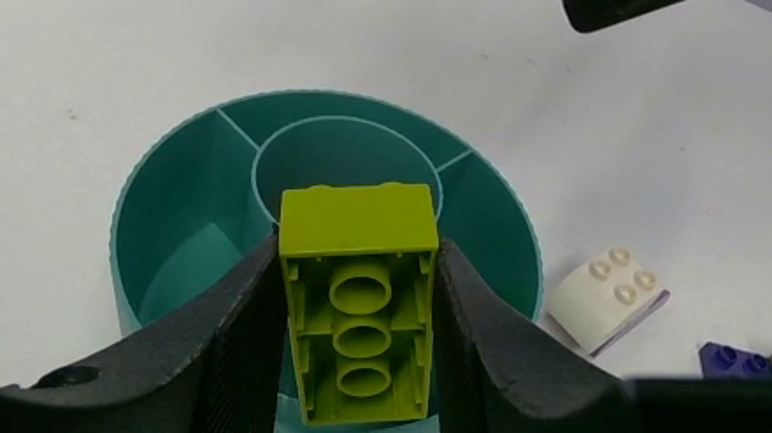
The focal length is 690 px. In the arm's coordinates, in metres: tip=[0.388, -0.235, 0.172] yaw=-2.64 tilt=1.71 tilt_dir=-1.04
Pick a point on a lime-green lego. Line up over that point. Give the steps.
Lime-green lego: pixel (357, 244)
Spot straight below the gripper: (359, 252)
Error right in the image ≈ -0.003 m
Error up in the image ≈ -0.009 m
Image right, in the arm's axes = (cos(yaw), sin(yaw)) = (cos(-2.64), sin(-2.64)) = (-0.877, -0.481)
Image up, in the arm's axes = (-sin(yaw), cos(yaw)) = (0.481, -0.877)
Move = error right × image right + error up × image up = -0.003 × (-0.877, -0.481) + (-0.009) × (0.481, -0.877) = (-0.002, 0.009) m
Goal = tip + move = (0.388, -0.235) + (-0.002, 0.009) = (0.386, -0.226) m
Distance to move = √((-0.002)² + 0.009²) = 0.009 m
Lined up before the move (within 0.02 m)? 0.009 < 0.02, so yes
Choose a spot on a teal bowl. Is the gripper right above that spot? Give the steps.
Teal bowl: pixel (200, 200)
Spot straight below the gripper: (359, 252)
Error right in the image ≈ -0.058 m
Error up in the image ≈ 0.112 m
Image right, in the arm's axes = (cos(yaw), sin(yaw)) = (cos(-2.64), sin(-2.64)) = (-0.877, -0.481)
Image up, in the arm's axes = (-sin(yaw), cos(yaw)) = (0.481, -0.877)
Move = error right × image right + error up × image up = -0.058 × (-0.877, -0.481) + 0.112 × (0.481, -0.877) = (0.105, -0.070) m
Goal = tip + move = (0.388, -0.235) + (0.105, -0.070) = (0.493, -0.305) m
Distance to move = √(0.105² + (-0.070)²) = 0.126 m
Lined up (within 0.02 m)? 0.126 ≥ 0.02, so no
